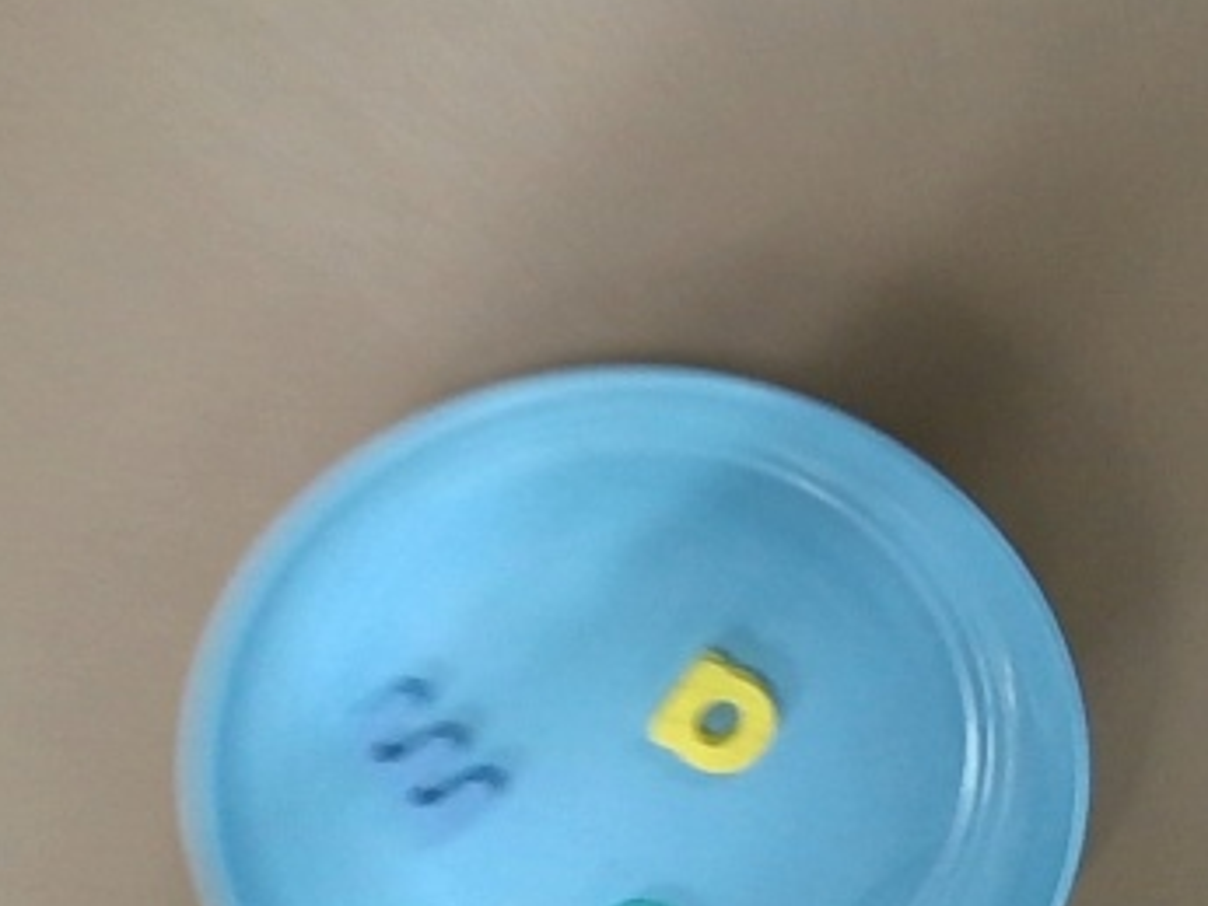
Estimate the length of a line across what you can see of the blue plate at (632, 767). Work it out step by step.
True size ~ 20.0 cm
Edge pixels: (180, 771), (1087, 771)
Size in pixels = 1087 - 180 = 907 px
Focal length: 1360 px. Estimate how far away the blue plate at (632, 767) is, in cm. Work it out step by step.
Distance = focal length * true size / size in pixels = 1360 * 20.0 / 907 = 30.0 cm
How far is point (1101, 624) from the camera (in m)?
0.314
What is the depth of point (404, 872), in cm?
32.8
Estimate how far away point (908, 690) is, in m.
0.310
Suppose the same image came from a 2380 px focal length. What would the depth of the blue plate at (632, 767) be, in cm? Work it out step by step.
Distance = focal length * true size / size in pixels = 2380 * 20.0 / 907 = 52.5 cm
